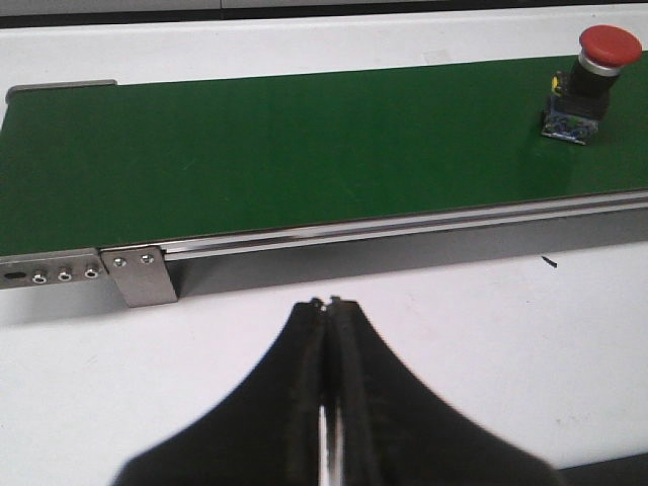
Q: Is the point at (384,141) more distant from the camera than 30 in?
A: no
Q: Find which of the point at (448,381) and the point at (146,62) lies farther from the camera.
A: point at (146,62)
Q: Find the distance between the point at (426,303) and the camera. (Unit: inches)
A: 14.6
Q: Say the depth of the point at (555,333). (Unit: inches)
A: 14.2
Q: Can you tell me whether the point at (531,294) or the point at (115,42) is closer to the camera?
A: point at (531,294)
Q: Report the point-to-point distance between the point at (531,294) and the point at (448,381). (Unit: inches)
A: 3.9
